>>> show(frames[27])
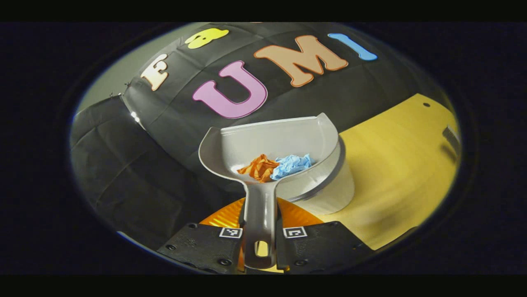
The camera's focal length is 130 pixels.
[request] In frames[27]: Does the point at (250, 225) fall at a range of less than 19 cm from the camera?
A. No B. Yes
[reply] B
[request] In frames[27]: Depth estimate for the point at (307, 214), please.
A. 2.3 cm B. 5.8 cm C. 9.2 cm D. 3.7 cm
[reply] C
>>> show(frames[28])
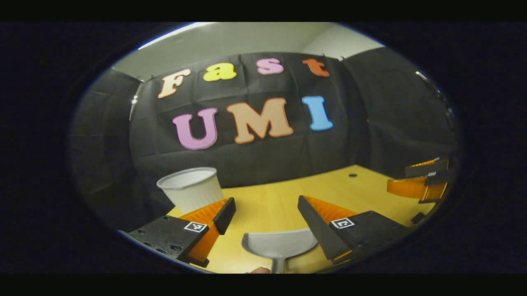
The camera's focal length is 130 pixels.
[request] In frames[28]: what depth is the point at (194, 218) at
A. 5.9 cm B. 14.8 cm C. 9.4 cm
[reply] C
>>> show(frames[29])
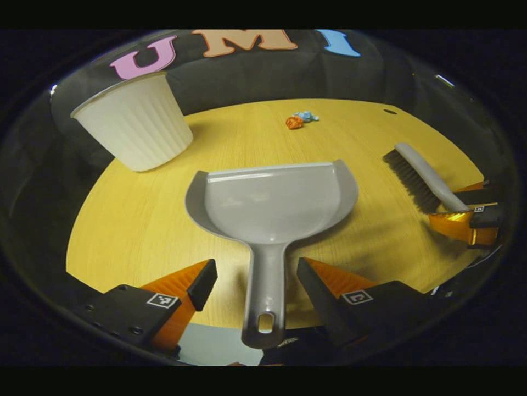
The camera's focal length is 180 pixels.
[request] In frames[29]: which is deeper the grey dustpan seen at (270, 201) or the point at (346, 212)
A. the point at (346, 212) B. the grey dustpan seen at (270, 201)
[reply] B
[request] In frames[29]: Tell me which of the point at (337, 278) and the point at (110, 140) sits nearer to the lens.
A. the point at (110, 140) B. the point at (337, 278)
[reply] B
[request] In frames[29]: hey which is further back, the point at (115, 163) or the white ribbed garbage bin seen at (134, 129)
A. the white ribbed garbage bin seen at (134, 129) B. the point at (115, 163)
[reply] B
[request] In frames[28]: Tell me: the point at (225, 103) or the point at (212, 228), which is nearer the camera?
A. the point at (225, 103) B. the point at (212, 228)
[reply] B
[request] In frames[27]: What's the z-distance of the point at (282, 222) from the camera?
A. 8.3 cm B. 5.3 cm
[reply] A
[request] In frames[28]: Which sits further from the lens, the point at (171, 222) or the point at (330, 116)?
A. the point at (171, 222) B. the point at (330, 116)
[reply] B
